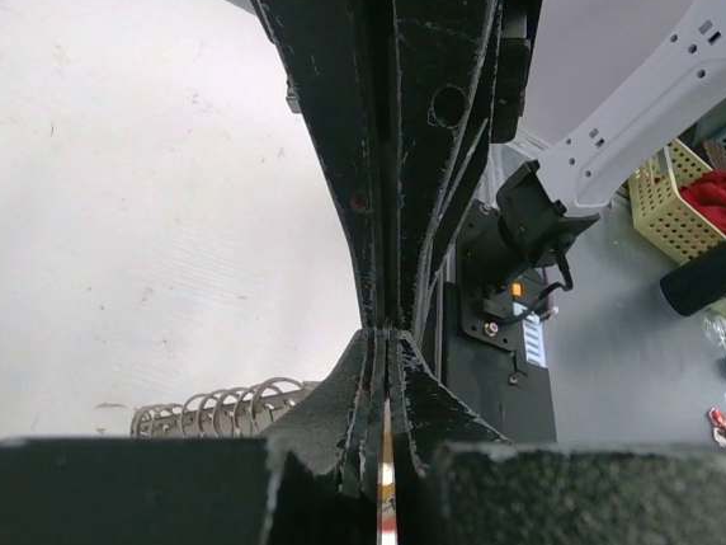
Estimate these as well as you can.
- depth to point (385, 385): 103 mm
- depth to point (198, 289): 434 mm
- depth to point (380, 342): 130 mm
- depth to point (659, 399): 658 mm
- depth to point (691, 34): 373 mm
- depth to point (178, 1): 600 mm
